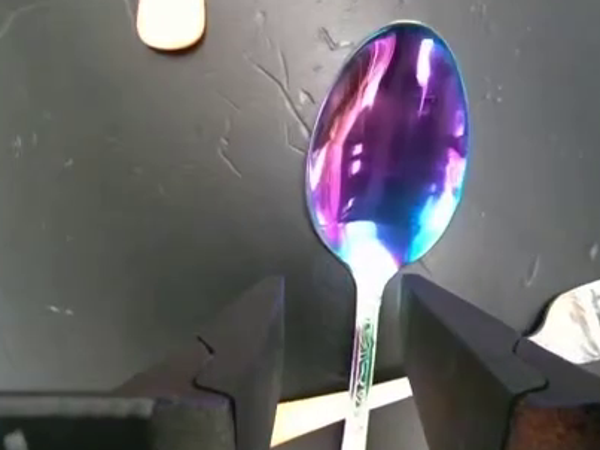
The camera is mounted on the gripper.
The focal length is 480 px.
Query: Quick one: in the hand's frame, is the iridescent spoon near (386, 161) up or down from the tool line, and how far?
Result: up: 0.9 in
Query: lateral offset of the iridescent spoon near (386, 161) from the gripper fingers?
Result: right: 0.5 in
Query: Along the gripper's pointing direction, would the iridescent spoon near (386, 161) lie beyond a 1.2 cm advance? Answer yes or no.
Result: yes
